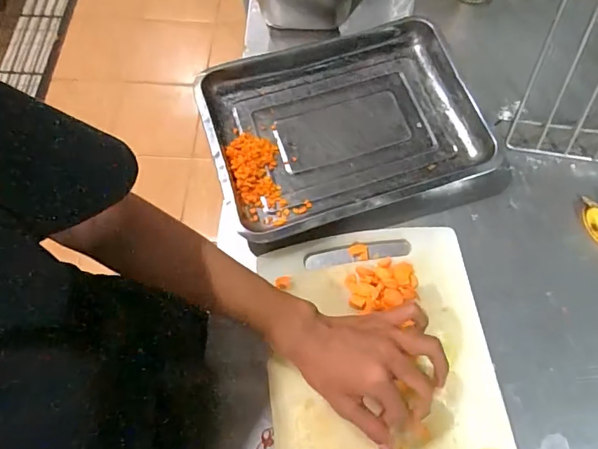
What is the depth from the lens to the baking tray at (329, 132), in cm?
59.8
